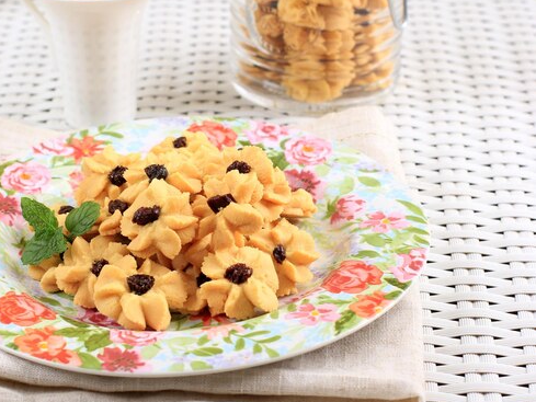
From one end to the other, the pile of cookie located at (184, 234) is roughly 13 cm.
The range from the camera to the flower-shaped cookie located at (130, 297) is 69 cm.
